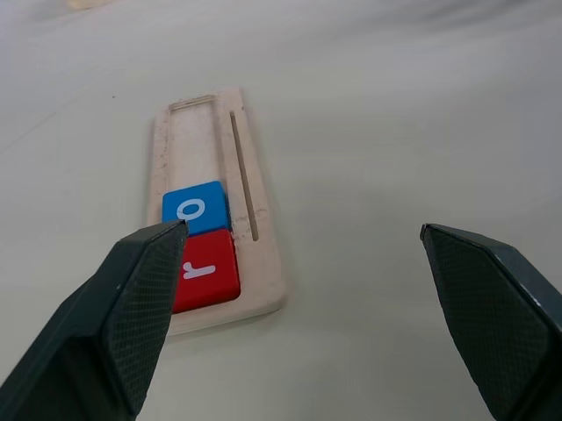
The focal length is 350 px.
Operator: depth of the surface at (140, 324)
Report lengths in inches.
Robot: 2.7 in, roughly.
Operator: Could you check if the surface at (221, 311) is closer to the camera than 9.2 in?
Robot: yes
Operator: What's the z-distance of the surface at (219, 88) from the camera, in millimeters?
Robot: Looks like 293 mm.
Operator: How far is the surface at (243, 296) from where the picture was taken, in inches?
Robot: Close to 6.0 in.
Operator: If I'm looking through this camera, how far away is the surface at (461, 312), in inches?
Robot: That's 3.2 in.
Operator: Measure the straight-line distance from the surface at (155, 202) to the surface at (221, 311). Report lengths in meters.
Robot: The distance is about 0.094 m.
